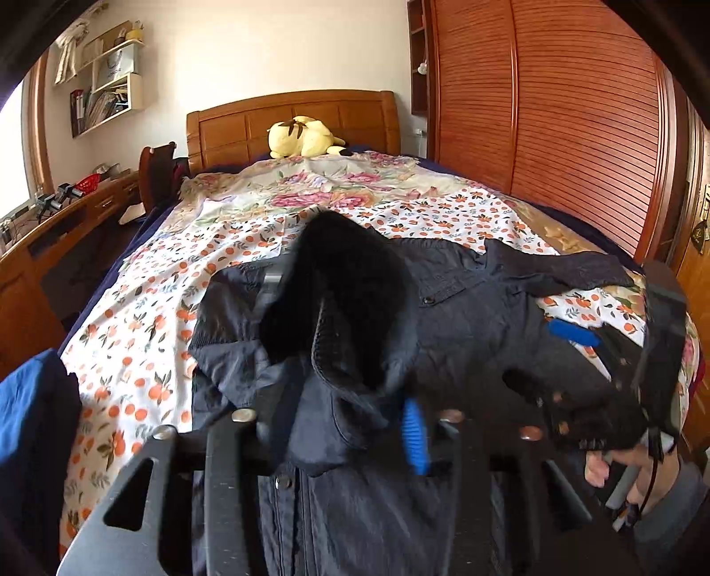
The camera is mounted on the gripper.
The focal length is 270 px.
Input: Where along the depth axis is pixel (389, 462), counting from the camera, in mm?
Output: ~212 millimeters.
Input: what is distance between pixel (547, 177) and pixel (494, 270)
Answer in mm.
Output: ~686 millimeters.
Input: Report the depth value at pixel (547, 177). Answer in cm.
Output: ~73.9 centimeters.
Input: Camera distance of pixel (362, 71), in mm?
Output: ~1371 millimeters.
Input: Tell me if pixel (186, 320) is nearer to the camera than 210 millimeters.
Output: No.
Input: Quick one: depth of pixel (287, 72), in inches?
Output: ~50.1 inches.
